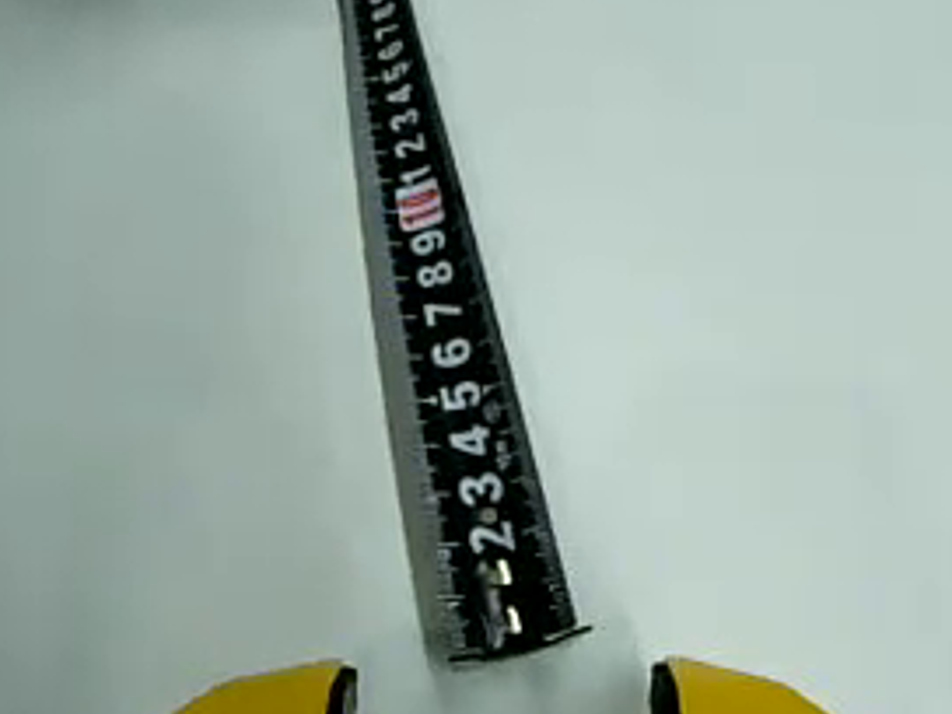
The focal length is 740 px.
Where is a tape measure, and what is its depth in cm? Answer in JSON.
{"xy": [488, 565], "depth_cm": 13.0}
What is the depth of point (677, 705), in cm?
8.9
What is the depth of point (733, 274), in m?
0.180
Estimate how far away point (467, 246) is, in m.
0.169
